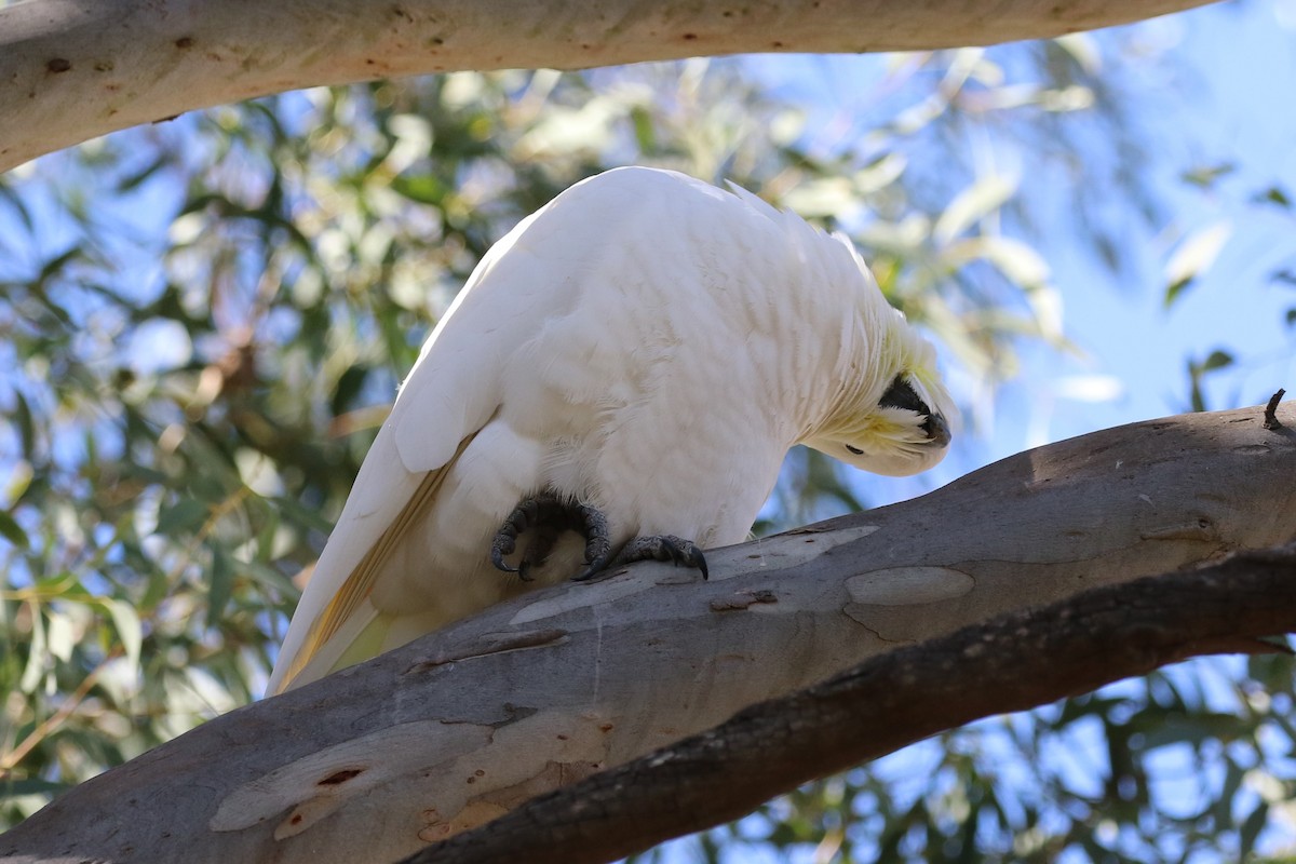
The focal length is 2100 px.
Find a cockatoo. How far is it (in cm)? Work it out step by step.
Pixel: (616, 407)
Endpoints: (273, 671), (864, 272)
Size in pixels = sqrt((864 - 273)^2 + (671 - 272)^2) = 713 px
Physical size: about 37.0 cm
Distance from the camera = focal length * physical size / size in pixels = 2100 * 37.0 / 713 = 109.0 cm
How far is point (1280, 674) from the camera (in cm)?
144.7
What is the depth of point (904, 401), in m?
1.246
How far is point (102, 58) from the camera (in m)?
0.964
